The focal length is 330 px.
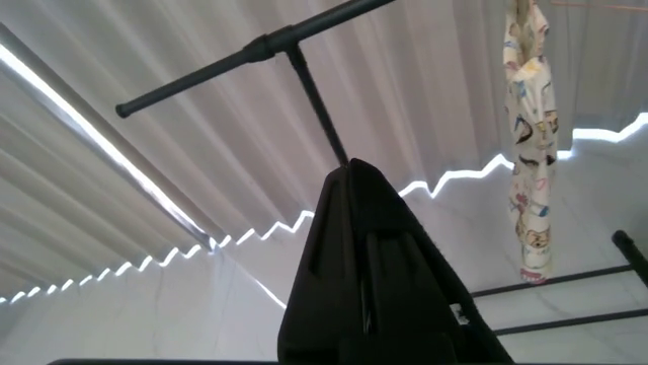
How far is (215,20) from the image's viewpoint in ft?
3.409

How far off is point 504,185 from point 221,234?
144.8 centimetres

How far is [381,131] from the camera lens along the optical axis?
130.2 cm

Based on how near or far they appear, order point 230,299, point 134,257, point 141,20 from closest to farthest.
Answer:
point 141,20, point 230,299, point 134,257

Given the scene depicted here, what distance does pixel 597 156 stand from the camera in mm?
1324

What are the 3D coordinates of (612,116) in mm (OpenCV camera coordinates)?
(1112, -256, 1246)

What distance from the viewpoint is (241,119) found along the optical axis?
4.178 ft

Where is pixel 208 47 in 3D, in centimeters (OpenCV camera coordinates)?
(-38.0, -45.5, 109.7)

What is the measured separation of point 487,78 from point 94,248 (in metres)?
2.262

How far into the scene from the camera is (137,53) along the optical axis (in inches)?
43.55

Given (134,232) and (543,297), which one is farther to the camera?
(134,232)

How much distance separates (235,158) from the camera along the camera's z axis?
141.8 cm

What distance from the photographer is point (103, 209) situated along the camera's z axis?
67.03 inches

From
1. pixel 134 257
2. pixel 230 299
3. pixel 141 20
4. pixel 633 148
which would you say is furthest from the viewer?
pixel 134 257

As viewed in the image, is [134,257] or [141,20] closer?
[141,20]

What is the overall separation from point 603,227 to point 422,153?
2.287ft

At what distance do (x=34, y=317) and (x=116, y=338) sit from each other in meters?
0.882

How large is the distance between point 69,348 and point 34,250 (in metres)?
0.634

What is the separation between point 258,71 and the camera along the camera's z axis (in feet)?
3.707

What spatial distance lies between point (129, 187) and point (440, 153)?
1.448 metres

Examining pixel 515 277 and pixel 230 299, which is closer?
pixel 515 277

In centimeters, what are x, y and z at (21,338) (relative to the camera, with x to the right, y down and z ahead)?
(-193.0, 99.8, 209.9)

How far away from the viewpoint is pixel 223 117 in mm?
1268
